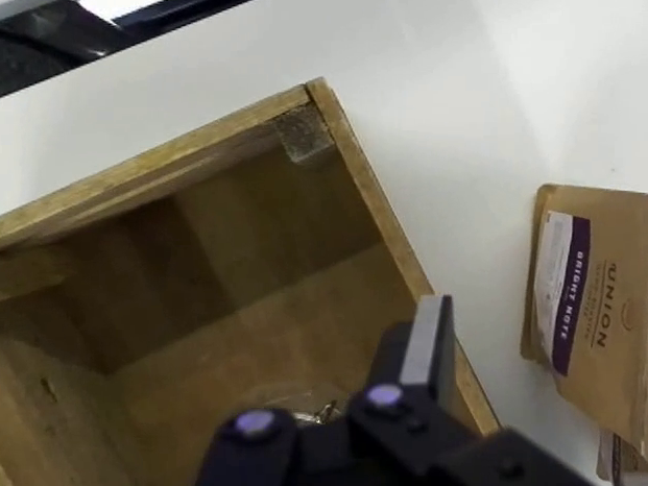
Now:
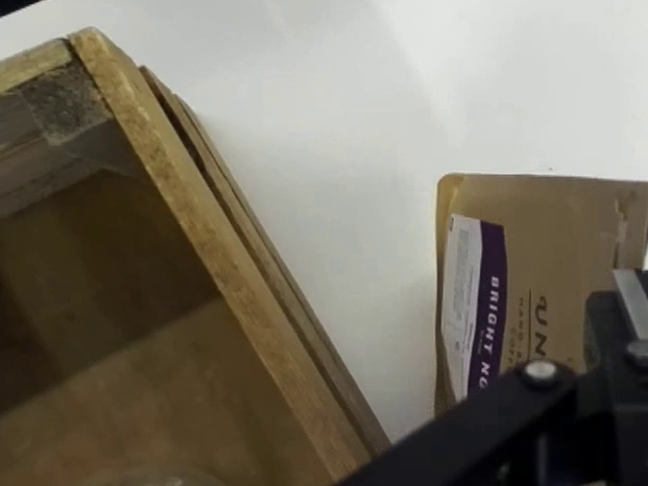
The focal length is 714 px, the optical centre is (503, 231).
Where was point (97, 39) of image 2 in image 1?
[326, 86]
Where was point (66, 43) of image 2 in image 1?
[305, 88]
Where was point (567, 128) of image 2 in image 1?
[631, 137]
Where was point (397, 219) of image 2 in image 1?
[491, 203]
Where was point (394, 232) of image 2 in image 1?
[489, 213]
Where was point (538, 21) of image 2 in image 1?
[616, 47]
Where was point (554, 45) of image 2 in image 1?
[627, 67]
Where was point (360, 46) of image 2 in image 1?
[472, 60]
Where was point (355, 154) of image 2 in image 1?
[462, 149]
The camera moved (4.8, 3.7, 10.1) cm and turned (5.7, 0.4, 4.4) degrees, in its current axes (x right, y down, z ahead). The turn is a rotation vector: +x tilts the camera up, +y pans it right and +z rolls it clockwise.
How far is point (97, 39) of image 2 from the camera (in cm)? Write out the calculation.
In image 1: (326, 86)
Lens distortion: small
With the camera's turn undone = (326, 86) rotated by (-5.7, -0.4, -4.4) degrees = (315, 172)
Parallax in x = 315 - 97 = 218 px
Pixels from centre = 315 - 503 = -188 px
Depth = (focal length * move right - pixels from centre * move ahead) / parallax = (714 * 4.8 - (-188) * 10.1) / 218 = (3427.2 - (-1898.8)) / 218 = 5326 / 218 = 24.4 cm
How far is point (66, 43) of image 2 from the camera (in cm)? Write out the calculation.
In image 1: (305, 88)
Lens distortion: small
With the camera's turn undone = (305, 88) rotated by (-5.7, -0.4, -4.4) degrees = (295, 176)
Parallax in x = 295 - 66 = 229 px
Pixels from centre = 295 - 503 = -208 px
Depth = (focal length * move right - pixels from centre * move ahead) / parallax = (714 * 4.8 - (-208) * 10.1) / 229 = (3427.2 - (-2100.8)) / 229 = 5528 / 229 = 24.1 cm
